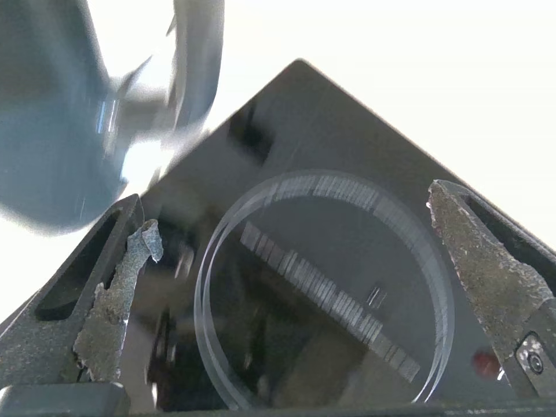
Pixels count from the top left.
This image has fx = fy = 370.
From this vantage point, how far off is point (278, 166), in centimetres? 29.9 cm
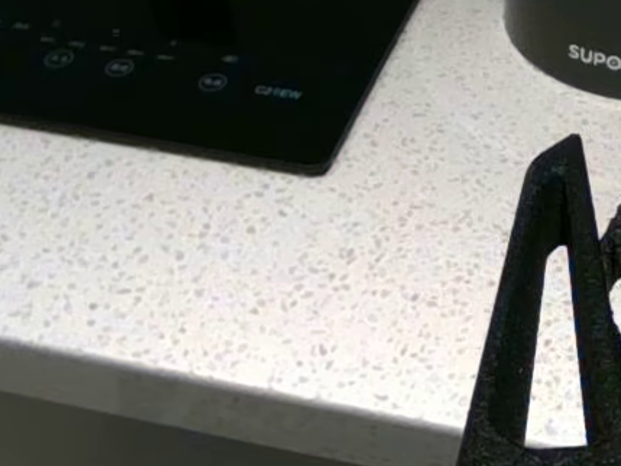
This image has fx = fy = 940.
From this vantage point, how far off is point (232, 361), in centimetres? 35.0 cm
